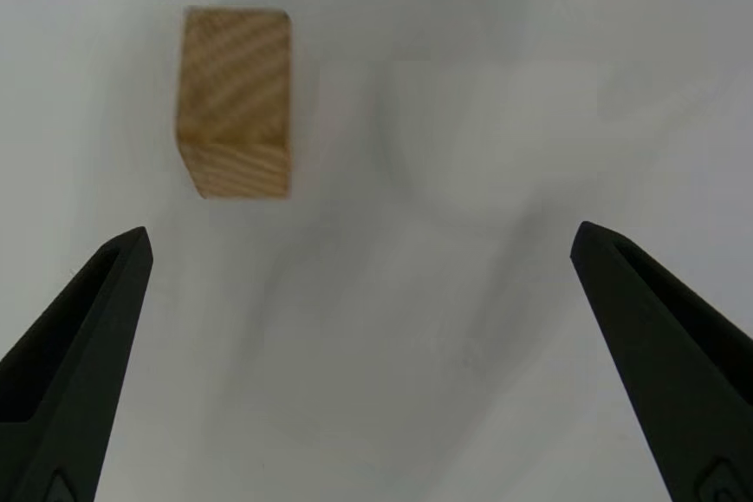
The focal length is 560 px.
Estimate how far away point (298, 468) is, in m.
0.220
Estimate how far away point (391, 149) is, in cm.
15.4
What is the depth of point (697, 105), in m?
0.148
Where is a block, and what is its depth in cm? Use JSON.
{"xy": [235, 101], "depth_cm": 12.9}
